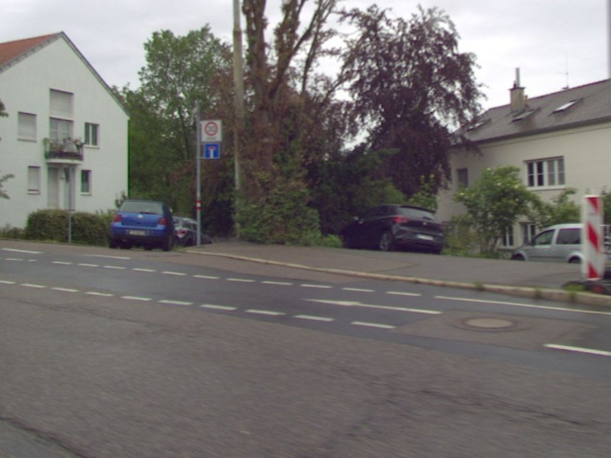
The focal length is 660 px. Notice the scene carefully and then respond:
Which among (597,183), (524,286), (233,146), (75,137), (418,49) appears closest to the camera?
(524,286)

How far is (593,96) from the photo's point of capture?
95.7 feet

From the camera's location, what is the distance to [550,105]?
32.3 metres

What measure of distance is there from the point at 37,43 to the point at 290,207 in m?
25.3

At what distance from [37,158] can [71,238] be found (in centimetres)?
641

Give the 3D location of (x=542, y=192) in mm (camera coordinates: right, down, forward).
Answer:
(10435, -1564, 28598)

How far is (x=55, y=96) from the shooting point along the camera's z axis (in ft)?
119

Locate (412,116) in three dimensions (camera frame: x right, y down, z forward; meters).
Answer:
(5.33, -5.36, 31.91)

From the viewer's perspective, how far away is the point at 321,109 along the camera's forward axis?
62.4 ft

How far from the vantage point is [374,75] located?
30.3 meters

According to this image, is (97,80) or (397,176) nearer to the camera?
(397,176)

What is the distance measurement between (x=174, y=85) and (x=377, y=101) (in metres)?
26.0

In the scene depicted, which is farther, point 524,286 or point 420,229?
point 420,229

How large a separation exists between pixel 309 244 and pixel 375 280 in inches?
284

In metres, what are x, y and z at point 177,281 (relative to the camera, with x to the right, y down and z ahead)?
(-2.07, 0.81, 10.91)

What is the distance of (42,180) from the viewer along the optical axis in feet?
116

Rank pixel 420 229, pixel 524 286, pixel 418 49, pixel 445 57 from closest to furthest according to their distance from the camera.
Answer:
pixel 524 286, pixel 420 229, pixel 418 49, pixel 445 57

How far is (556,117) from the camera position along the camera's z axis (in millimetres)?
29193

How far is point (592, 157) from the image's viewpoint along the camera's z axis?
2557 centimetres

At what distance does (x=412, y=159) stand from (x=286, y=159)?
12390mm

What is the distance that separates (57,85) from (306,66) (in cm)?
2157

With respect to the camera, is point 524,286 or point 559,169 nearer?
point 524,286

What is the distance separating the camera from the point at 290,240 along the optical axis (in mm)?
18164
